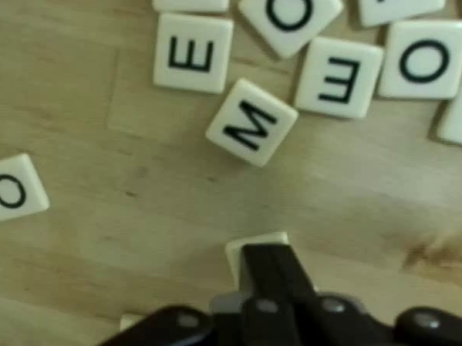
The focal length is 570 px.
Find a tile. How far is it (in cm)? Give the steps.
Pixel: (190, 52)
Edges: (155, 49), (229, 57)
Apparent size = sqrt((229 - 155)^2 + (57 - 49)^2) = 74 px
True size: about 1.9 cm
Distance from the camera = focal length * true size / apparent size = 570 * 1.9 / 74 = 14.6 cm
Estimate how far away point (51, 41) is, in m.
0.153
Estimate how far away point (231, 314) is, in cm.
13.5
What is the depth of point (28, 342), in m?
0.207
